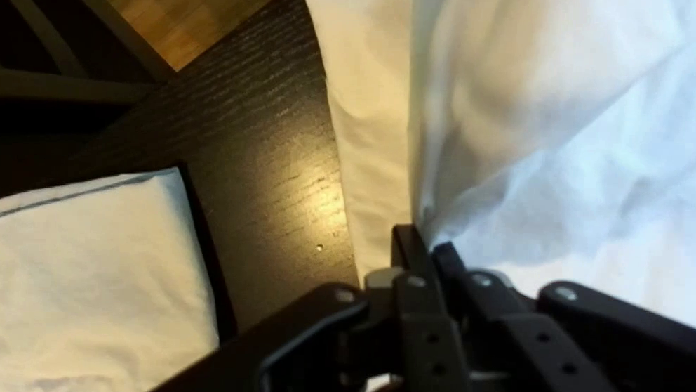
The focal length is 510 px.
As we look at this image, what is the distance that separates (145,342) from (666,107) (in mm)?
346

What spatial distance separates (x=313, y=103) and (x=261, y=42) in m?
0.048

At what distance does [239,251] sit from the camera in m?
0.351

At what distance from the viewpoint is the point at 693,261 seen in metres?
0.236

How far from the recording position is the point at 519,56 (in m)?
0.160

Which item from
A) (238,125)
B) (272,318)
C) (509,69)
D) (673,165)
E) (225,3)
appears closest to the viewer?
(272,318)

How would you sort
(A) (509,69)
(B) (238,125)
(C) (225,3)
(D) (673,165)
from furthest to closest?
(C) (225,3) > (B) (238,125) > (D) (673,165) > (A) (509,69)

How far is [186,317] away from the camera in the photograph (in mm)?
358

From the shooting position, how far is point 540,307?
0.124 m

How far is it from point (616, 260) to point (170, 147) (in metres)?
0.271

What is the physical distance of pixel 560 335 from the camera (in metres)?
0.100

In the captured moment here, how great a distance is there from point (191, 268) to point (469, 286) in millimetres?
264

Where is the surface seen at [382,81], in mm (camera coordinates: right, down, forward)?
(17, -56, 253)

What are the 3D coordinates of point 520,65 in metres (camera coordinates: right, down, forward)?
(0.053, -0.040, 0.160)

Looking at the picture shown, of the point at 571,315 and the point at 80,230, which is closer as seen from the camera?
the point at 571,315

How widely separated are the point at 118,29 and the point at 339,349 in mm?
715

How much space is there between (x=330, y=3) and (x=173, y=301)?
230mm

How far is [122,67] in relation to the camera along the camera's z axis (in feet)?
2.257

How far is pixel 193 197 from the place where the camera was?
1.148 feet

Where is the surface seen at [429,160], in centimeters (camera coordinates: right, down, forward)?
(2.7, -1.2, 17.1)

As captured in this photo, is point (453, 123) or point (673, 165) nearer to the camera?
point (453, 123)

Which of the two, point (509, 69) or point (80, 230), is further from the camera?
point (80, 230)

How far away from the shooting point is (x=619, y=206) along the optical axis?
228 millimetres
